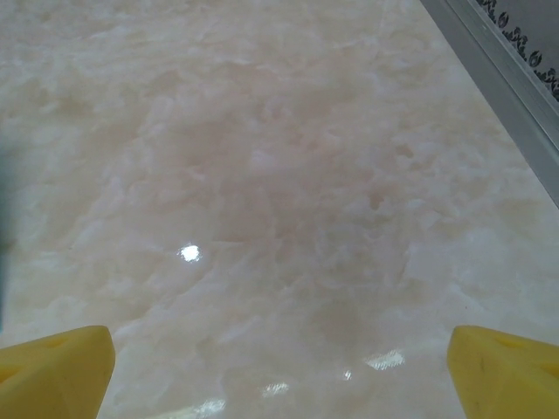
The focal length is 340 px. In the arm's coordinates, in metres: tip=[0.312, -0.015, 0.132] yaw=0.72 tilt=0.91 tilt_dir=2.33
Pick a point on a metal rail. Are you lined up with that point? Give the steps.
Metal rail: at (498, 78)
Going straight down, the gripper lands at: (291, 364)
Offset right in the image ~ 0.182 m
Offset up in the image ~ 0.221 m
Image right, in the arm's axes = (cos(yaw), sin(yaw)) = (cos(0.72), sin(0.72)) = (0.752, 0.659)
Image up, in the arm's axes = (-sin(yaw), cos(yaw)) = (-0.659, 0.752)
Move = offset right * image right + offset up * image up = 0.182 * (0.752, 0.659) + 0.221 * (-0.659, 0.752) = (-0.009, 0.286) m
New position = tip + move = (0.312, -0.015) + (-0.009, 0.286) = (0.303, 0.271) m
Length of the move = sqrt((-0.009)**2 + 0.286**2) = 0.286 m
Lined up (within 0.02 m)? 0.286 >= 0.02, so no
